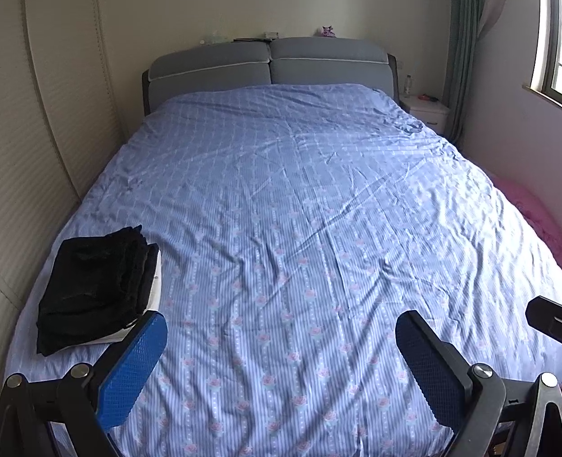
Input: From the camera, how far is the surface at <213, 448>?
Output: 35.3 cm
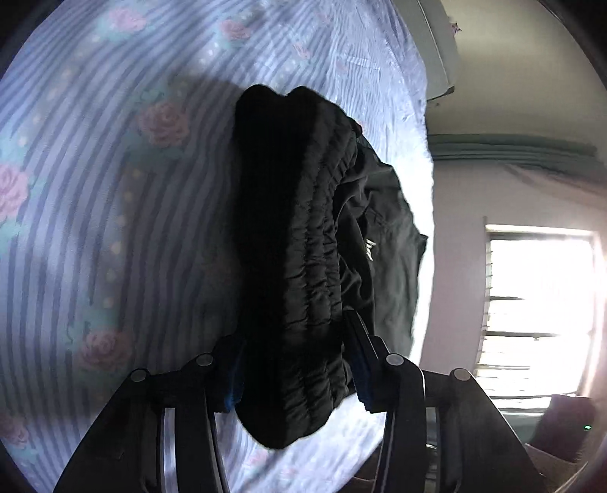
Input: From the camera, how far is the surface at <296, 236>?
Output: 9.3 cm
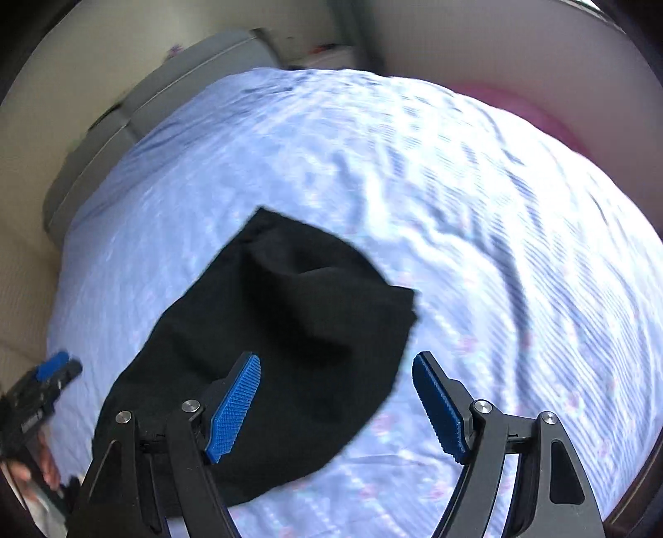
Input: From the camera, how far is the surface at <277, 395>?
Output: 22.1 cm
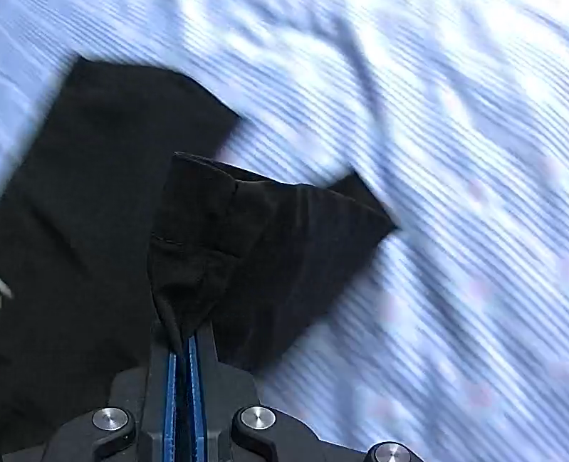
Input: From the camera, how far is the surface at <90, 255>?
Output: 36.5 cm
